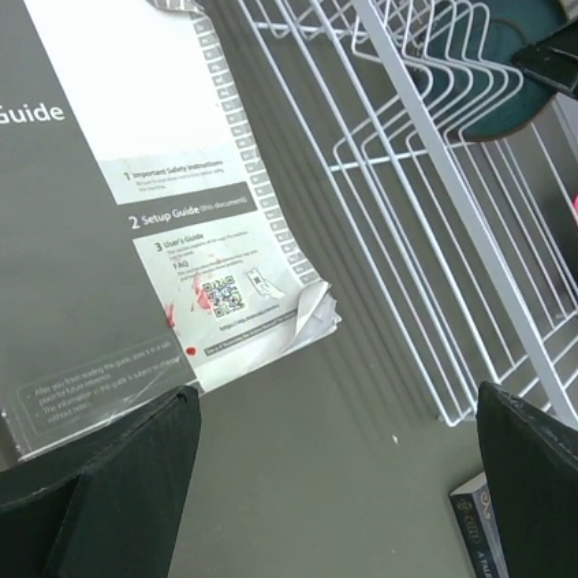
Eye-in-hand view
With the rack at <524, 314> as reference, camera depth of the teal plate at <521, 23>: farther.
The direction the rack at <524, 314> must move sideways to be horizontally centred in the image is left.
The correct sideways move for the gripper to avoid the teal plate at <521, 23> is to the left.
